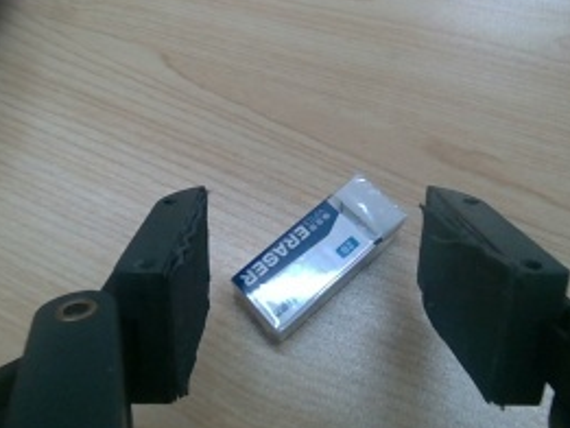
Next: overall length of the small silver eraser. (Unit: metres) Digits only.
0.043
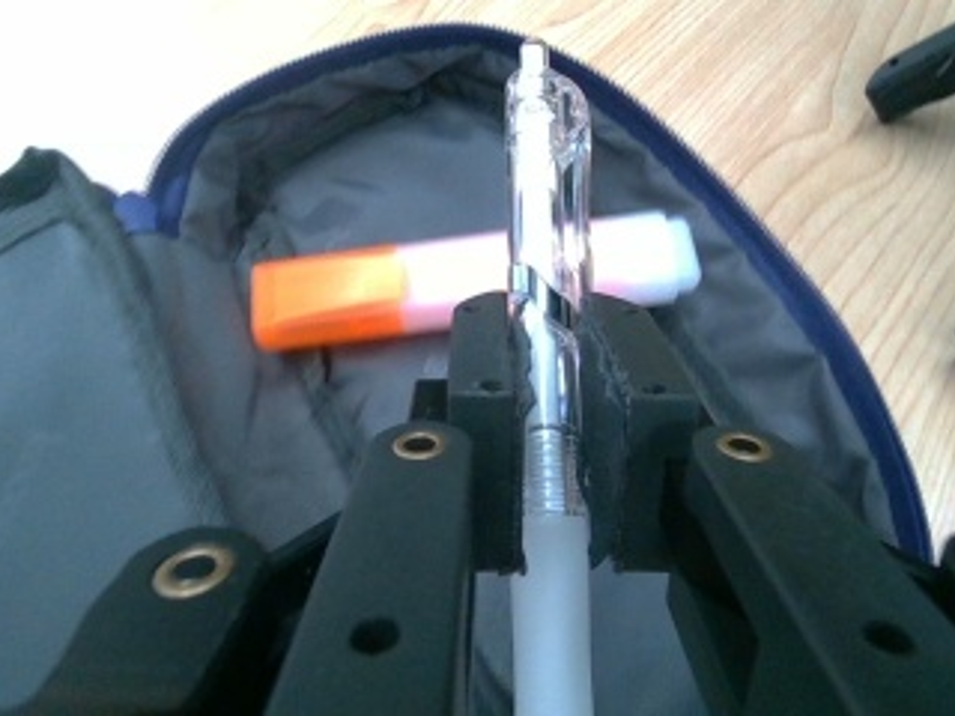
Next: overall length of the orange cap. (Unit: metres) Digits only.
0.040
